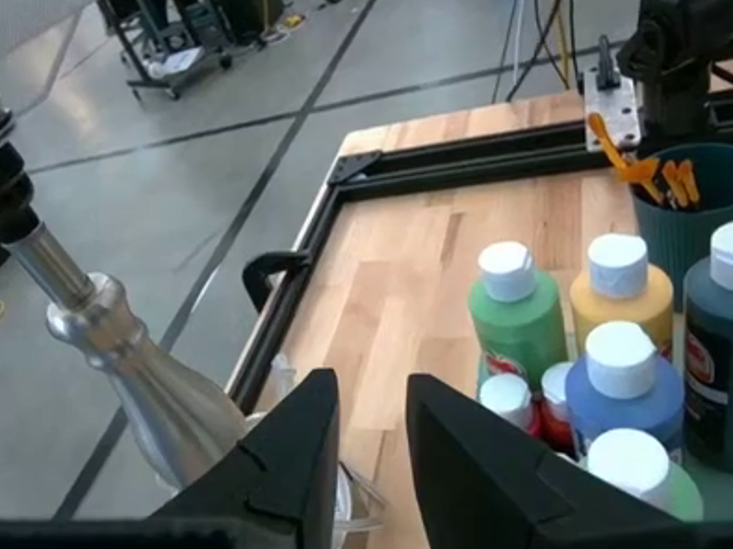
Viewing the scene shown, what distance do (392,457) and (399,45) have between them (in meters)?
3.338

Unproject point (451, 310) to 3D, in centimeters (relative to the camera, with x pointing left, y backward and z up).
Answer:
(-7.6, -55.4, -3.3)

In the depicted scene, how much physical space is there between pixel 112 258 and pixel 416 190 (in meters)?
2.302

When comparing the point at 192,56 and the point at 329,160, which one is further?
the point at 192,56

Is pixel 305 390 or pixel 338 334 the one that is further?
pixel 338 334

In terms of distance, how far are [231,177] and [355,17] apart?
187.0 cm

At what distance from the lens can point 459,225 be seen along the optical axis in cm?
64.8

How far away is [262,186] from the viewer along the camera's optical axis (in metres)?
2.721

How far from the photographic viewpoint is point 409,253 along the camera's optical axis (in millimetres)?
637

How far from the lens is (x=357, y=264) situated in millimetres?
650

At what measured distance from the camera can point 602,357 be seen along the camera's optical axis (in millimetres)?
266

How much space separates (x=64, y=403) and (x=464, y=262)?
189.2cm

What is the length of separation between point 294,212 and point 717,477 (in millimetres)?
2179

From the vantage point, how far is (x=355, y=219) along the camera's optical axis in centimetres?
71.7

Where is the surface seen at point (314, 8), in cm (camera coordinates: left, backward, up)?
(40.0, -455.2, 200.6)

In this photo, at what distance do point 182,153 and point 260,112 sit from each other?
1.636 ft

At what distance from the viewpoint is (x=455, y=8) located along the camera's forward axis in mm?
3612

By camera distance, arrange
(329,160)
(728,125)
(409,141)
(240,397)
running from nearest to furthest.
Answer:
(240,397)
(728,125)
(409,141)
(329,160)

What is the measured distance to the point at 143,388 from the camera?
29.8 centimetres

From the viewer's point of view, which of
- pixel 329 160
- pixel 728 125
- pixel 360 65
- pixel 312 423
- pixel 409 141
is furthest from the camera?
pixel 360 65

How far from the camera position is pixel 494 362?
14.26 inches

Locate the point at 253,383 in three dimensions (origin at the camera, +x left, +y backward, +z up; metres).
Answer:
(0.104, -0.538, -0.099)

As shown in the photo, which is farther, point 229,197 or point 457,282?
point 229,197
